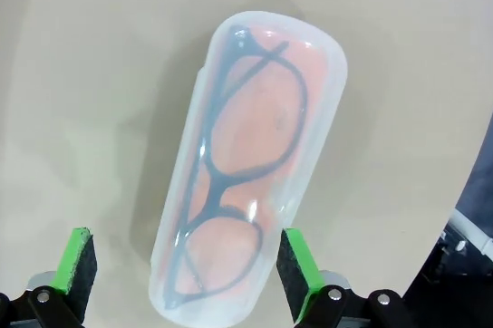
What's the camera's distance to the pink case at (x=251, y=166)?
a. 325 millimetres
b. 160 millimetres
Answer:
b.
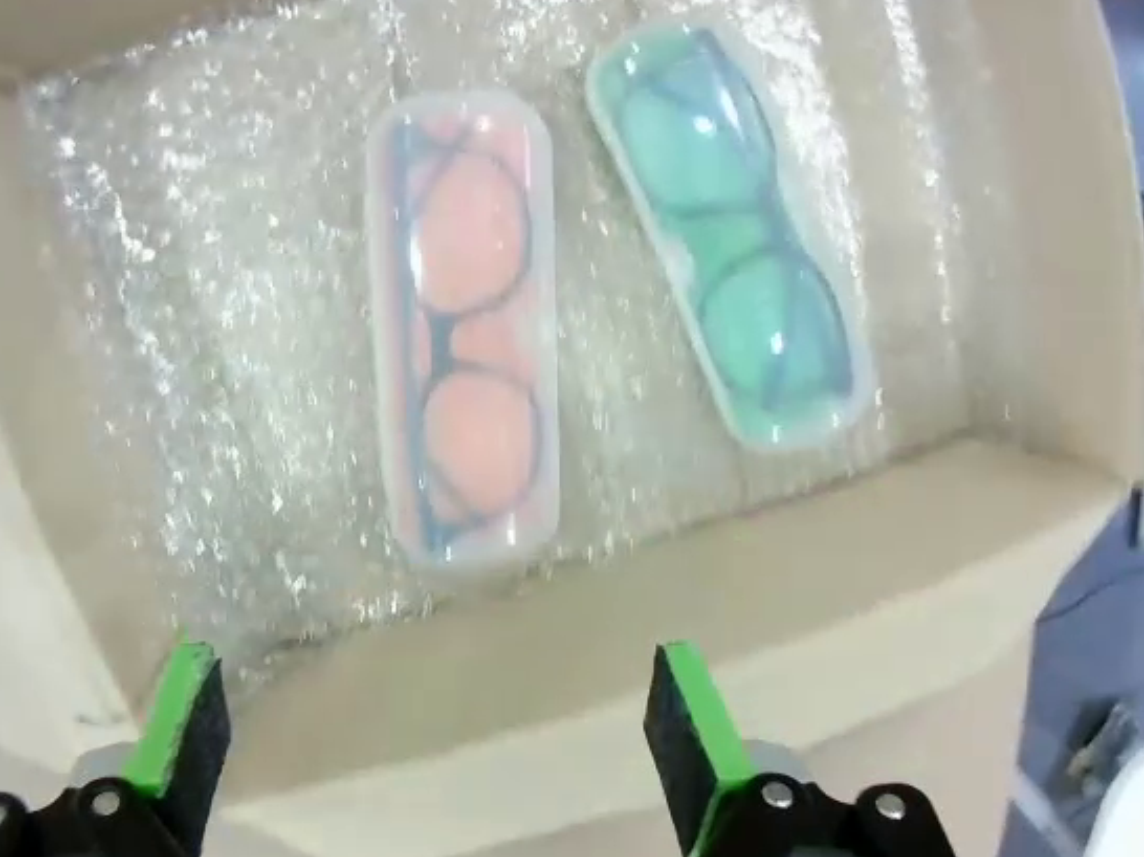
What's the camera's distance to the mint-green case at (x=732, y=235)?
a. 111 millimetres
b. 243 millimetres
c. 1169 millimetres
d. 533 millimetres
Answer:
b.
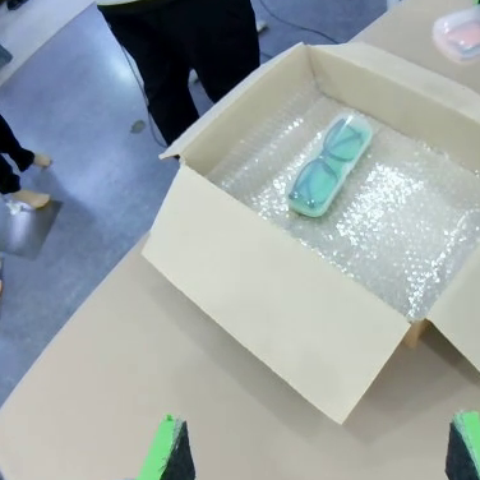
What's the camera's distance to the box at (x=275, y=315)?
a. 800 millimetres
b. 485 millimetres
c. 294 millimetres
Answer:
b.
